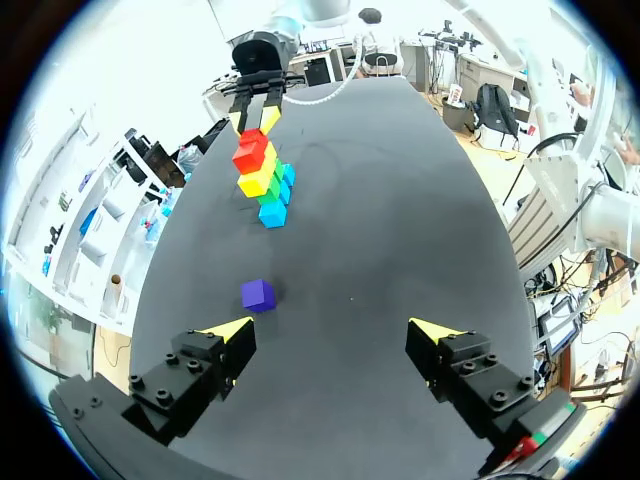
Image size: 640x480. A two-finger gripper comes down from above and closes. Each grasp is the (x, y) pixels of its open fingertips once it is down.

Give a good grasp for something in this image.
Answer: [[260, 276], [264, 323]]

